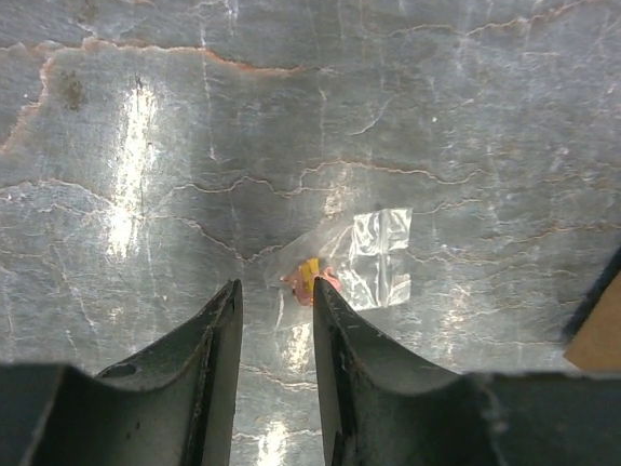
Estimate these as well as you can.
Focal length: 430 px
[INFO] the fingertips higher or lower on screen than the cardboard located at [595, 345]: higher
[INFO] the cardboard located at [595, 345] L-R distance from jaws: right by 13.4 centimetres
